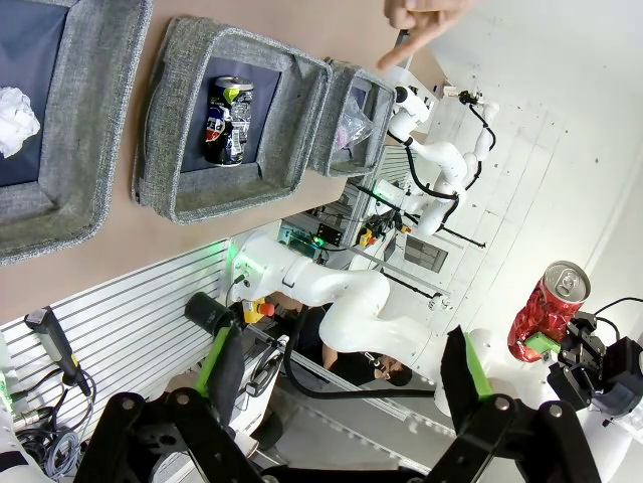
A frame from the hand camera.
Operator: How far does the surface at column 615, row 129 lie from the point of view of this shot? Use cm. Number only.
Robot: 239
Operator: Please determine how far apart the surface at column 306, row 437 and the surface at column 615, row 129 are. Use cm. Number only.
Robot: 383
Operator: How much distance separates the camera from the surface at column 253, row 282? Use cm. Number only.
Robot: 95
Operator: How far is it from the surface at column 78, row 211 over to the surface at column 253, row 282? Use cm. Number only.
Robot: 69
Operator: The surface at column 78, row 211 further away than the surface at column 605, row 155?
Robot: no
